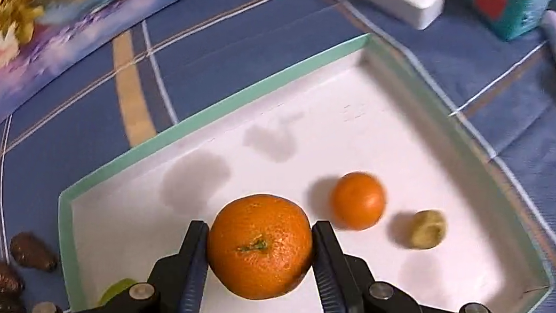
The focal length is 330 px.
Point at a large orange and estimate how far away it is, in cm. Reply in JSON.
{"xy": [259, 240], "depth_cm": 10.4}
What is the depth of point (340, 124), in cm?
24.3
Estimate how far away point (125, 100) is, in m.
0.31
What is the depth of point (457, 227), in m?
0.18
